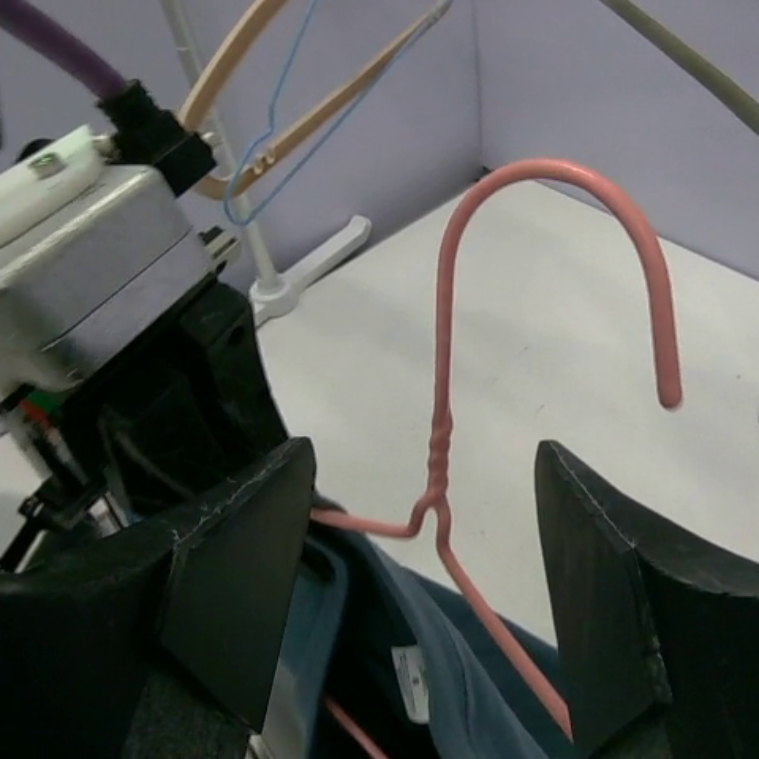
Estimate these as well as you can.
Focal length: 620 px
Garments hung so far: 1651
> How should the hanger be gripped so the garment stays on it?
Close the jaws gently on the twisted neck below the hook and keep the hanger level.
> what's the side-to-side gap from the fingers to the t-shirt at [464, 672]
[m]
0.013 to the right
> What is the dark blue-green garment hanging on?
A pink clothes hanger
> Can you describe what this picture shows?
Two dark gripper jaws are on either side of a pink hanger holding a dark blue-green garment, with another robot gripper or arm part at the left and a white surface behind.
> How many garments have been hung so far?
1651 garments
